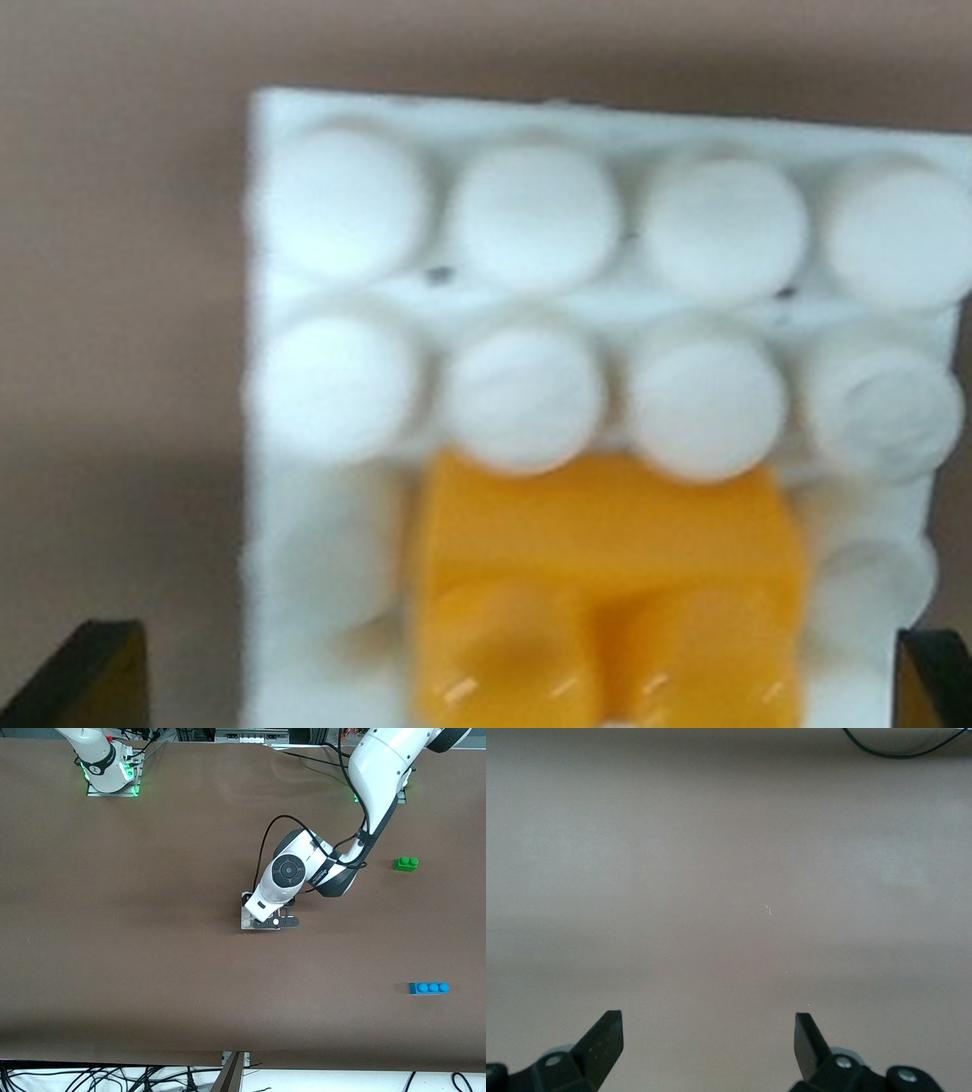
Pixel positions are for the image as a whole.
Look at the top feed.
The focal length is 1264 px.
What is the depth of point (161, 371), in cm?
23.2
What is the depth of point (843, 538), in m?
0.226
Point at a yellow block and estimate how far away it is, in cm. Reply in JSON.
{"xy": [602, 618], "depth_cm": 19.9}
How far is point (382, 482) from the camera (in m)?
0.223
